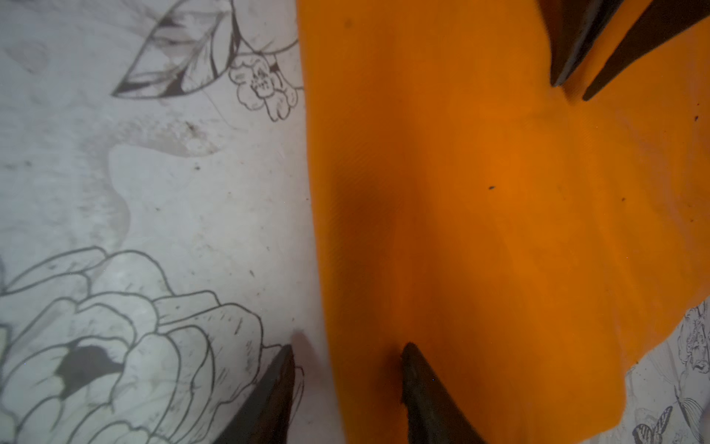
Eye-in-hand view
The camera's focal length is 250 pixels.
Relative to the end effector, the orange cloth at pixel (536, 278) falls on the right.
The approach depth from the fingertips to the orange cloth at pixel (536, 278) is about 49 mm.
